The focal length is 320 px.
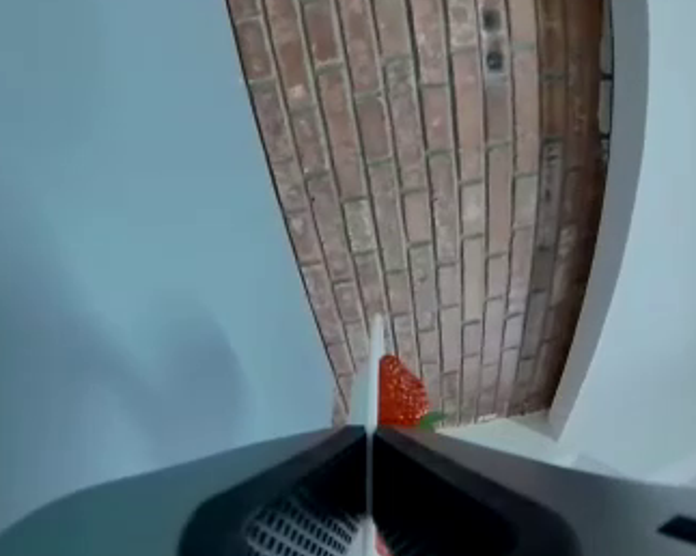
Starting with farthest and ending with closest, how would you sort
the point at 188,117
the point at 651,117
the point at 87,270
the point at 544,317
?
the point at 544,317 → the point at 651,117 → the point at 188,117 → the point at 87,270

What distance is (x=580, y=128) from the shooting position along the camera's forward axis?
52.1 centimetres

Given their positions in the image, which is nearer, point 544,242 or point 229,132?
point 229,132

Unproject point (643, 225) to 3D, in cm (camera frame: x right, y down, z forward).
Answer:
(56.8, -10.2, 48.5)

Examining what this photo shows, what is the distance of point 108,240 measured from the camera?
0.693ft

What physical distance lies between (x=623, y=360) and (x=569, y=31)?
0.79 meters

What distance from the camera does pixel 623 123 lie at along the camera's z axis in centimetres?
44.0

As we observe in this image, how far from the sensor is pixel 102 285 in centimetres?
20.1

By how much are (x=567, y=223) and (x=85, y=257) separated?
0.81 meters

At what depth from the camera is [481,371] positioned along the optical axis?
2.885 feet

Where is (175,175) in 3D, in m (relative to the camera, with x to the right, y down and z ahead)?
(-0.176, -0.103, 0.304)

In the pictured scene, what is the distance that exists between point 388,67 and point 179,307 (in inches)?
19.24

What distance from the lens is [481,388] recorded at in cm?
92.2

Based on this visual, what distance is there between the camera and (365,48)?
1.556ft

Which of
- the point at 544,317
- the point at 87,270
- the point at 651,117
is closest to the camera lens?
the point at 87,270

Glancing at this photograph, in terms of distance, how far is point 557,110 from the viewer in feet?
1.67

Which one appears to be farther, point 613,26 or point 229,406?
point 613,26

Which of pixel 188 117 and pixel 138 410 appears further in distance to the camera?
pixel 188 117

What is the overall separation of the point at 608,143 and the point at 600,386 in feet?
2.10

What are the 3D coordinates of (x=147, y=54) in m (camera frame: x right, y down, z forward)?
(-0.200, -0.217, 0.256)

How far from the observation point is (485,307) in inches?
29.70

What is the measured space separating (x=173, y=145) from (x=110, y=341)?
20.7 cm

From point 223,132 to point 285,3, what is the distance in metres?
0.26
